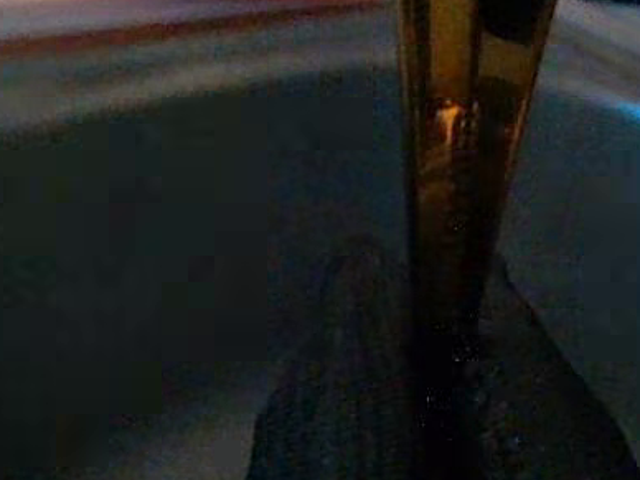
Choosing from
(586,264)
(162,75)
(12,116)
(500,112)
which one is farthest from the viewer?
(586,264)

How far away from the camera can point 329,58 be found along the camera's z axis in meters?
0.235

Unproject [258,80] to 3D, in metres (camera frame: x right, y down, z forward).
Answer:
(-0.020, -0.052, 0.218)

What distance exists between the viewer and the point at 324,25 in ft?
0.826

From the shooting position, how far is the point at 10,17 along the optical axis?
211 millimetres

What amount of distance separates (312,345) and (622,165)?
0.226 m

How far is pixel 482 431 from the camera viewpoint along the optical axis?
0.064m

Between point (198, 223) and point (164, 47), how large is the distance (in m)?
0.057

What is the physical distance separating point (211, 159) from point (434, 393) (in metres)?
0.158

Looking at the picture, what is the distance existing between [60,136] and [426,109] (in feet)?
0.479

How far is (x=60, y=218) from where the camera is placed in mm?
189

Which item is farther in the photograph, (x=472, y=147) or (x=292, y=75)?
(x=292, y=75)

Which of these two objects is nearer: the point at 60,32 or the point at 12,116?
the point at 12,116

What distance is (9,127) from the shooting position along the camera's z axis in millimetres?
172

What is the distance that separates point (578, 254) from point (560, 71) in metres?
0.077

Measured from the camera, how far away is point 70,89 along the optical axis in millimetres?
187

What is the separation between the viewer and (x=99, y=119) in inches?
7.36

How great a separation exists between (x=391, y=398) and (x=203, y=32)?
7.45 inches

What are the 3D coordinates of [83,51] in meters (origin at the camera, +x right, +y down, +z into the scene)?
(-0.070, -0.056, 0.202)

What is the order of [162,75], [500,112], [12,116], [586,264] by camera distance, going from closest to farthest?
[500,112] < [12,116] < [162,75] < [586,264]

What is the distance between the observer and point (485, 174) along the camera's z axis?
0.199ft

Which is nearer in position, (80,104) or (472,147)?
(472,147)

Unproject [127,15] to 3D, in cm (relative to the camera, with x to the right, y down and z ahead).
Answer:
(-6.5, -7.6, 22.8)
